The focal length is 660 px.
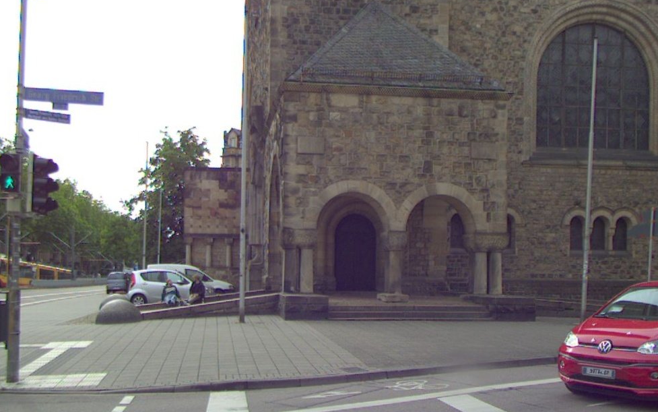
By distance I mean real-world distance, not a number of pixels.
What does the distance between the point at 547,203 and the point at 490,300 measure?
1140 cm

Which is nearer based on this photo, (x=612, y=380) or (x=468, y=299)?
(x=612, y=380)

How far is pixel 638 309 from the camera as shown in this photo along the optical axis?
32.2 ft

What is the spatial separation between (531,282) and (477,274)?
863 centimetres

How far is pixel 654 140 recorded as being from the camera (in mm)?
30648

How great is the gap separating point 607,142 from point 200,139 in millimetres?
38393

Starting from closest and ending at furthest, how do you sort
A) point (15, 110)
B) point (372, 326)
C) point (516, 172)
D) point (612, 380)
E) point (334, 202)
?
1. point (612, 380)
2. point (15, 110)
3. point (372, 326)
4. point (334, 202)
5. point (516, 172)

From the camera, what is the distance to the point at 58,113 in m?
9.89

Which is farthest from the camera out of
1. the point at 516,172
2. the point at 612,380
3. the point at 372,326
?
the point at 516,172

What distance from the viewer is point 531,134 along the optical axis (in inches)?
1170

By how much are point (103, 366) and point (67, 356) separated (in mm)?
1414

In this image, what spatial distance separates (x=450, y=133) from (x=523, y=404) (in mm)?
14013

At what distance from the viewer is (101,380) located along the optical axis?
359 inches

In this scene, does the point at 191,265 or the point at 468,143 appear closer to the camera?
the point at 468,143

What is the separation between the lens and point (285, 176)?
19.9 metres

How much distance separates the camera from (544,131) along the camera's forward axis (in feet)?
98.8

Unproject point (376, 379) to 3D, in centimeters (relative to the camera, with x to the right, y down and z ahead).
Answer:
(69, 245, 963)

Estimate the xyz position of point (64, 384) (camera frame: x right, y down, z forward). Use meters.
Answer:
(-3.70, 2.38, 8.86)

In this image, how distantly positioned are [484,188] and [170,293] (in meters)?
11.7

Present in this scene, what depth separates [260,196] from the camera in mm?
27436

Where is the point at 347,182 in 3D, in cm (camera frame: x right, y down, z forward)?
(52, -67, 2028)

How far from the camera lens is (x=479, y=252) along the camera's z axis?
68.7 feet
